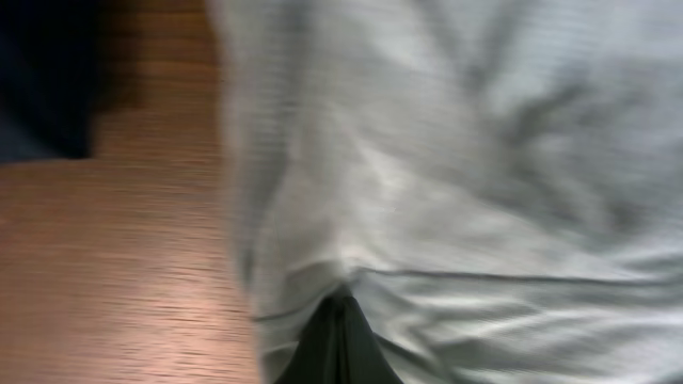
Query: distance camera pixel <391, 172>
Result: 3.7 inches
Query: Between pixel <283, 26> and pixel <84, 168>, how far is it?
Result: 2.9 inches
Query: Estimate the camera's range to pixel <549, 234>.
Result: 3.8 inches
